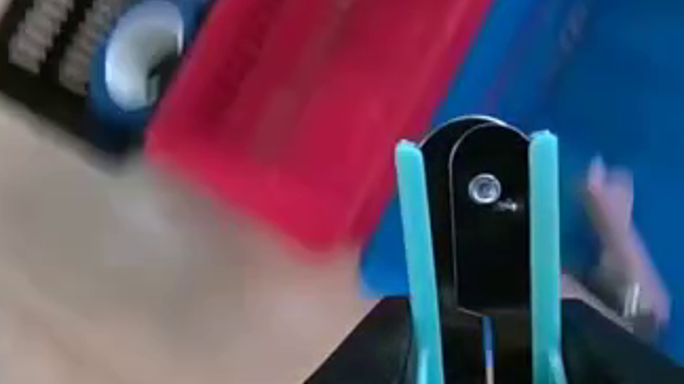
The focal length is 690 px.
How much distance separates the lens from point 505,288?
98 mm

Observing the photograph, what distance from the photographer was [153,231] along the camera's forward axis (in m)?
0.325

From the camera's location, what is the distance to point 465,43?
0.666 ft

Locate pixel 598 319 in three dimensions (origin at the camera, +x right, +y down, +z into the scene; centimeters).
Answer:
(3.6, 1.8, 9.2)

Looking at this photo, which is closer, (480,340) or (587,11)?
(480,340)

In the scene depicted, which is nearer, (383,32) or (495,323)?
(495,323)

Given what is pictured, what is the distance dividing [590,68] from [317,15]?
0.116 metres

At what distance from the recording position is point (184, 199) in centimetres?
32.1

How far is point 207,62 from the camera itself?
0.888 feet

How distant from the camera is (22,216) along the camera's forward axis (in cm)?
36.7

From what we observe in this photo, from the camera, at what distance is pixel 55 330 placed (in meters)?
0.336

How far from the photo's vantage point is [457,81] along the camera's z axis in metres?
0.205

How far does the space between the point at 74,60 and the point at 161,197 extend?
8.5cm

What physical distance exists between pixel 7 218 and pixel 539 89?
279 millimetres

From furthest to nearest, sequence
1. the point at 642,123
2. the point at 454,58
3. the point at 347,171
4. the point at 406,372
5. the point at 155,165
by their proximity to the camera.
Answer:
the point at 155,165, the point at 347,171, the point at 642,123, the point at 454,58, the point at 406,372

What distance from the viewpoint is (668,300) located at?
0.688ft

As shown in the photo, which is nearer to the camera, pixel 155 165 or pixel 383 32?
pixel 383 32

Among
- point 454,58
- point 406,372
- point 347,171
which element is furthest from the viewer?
point 347,171

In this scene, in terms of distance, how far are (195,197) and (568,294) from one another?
0.177 meters

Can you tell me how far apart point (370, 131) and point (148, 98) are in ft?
0.334

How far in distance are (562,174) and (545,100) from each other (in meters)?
0.028

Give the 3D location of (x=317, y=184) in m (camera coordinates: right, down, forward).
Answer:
(-0.009, -0.003, 0.283)

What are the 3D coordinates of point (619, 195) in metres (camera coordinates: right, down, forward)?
(0.087, 0.001, 0.206)
